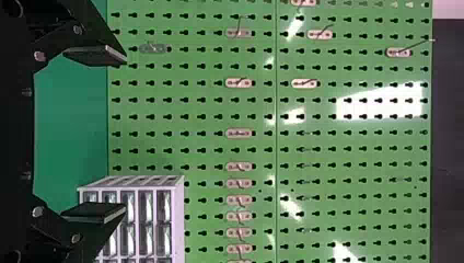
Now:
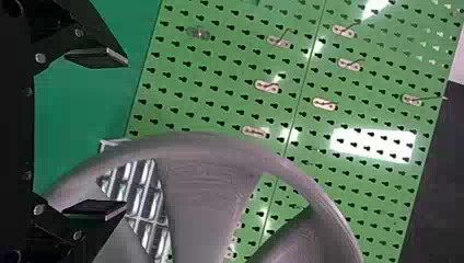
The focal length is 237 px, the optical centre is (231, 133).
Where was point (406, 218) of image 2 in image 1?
[426, 178]
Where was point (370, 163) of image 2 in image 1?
[371, 131]
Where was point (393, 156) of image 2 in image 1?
[394, 116]
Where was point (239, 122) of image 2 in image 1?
[220, 127]
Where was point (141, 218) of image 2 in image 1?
[140, 256]
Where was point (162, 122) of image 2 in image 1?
[142, 149]
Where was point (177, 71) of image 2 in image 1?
[143, 93]
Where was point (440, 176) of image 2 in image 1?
[453, 124]
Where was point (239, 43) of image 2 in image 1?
[197, 46]
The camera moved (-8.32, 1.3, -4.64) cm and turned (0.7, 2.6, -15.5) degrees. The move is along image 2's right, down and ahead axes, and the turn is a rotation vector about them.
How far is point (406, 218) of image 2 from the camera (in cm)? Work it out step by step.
In image 1: (426, 178)
Lens distortion: small
Without the rotation = (426, 178) rotated by (-0.7, -2.6, 15.5) degrees = (391, 227)
Parallax in x = 391 − 406 = -15 px
Pixels from centre = 391 − 231 = 160 px
Depth = (focal length × move right − pixels from centre × move ahead) / parallax = (237 × (-8.32) − 160 × (-4.64)) / (-15) = (-1971.84 − (-742.4)) / (-15) = -1229.44 / (-15) = 82.0 cm
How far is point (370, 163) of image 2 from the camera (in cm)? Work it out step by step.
In image 1: (371, 131)
Lens distortion: small
Without the rotation = (371, 131) rotated by (-0.7, -2.6, 15.5) degrees = (352, 169)
Parallax in x = 352 − 370 = -18 px
Pixels from centre = 352 − 231 = 121 px
Depth = (focal length × move right − pixels from centre × move ahead) / parallax = (237 × (-8.32) − 121 × (-4.64)) / (-18) = (-1971.84 − (-561.44)) / (-18) = -1410.4 / (-18) = 78.4 cm
